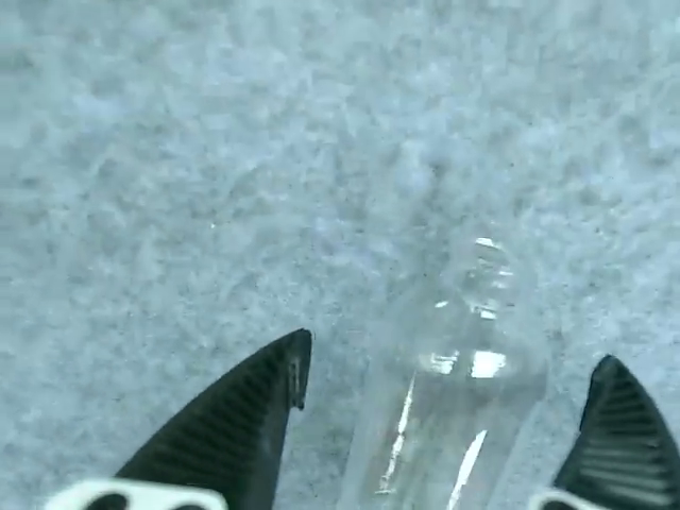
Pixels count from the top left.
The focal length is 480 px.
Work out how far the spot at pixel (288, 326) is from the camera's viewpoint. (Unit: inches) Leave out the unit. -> 5.4
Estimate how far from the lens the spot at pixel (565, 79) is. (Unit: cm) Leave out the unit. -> 10.4
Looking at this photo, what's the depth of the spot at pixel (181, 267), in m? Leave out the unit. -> 0.131
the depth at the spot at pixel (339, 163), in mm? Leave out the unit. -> 115
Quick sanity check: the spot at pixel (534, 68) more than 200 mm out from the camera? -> no
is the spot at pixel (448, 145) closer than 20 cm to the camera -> yes
